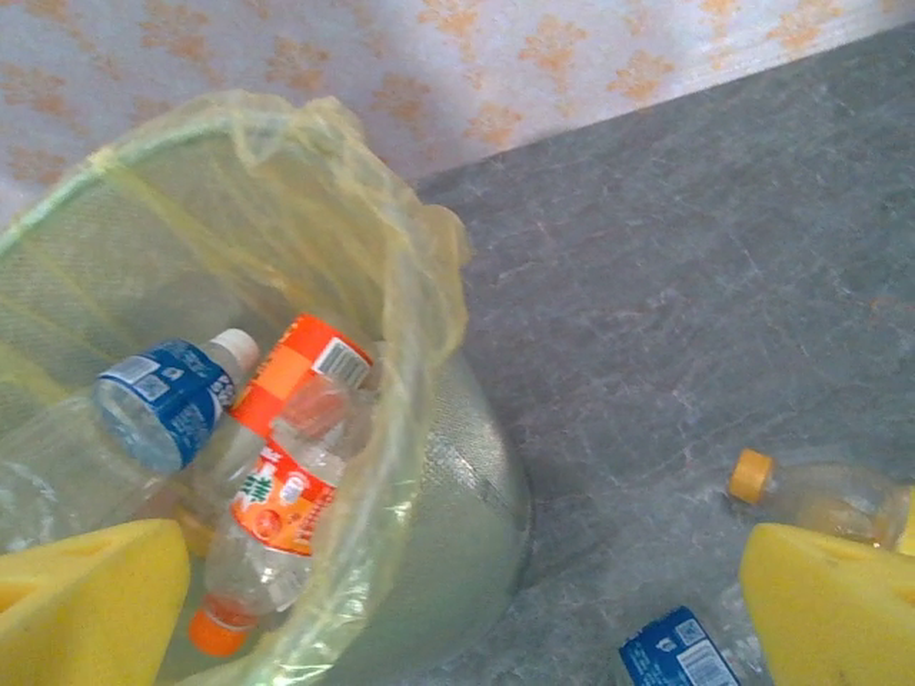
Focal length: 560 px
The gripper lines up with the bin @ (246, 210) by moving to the left.
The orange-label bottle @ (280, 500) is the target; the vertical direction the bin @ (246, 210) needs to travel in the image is down.
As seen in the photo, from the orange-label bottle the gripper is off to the right.
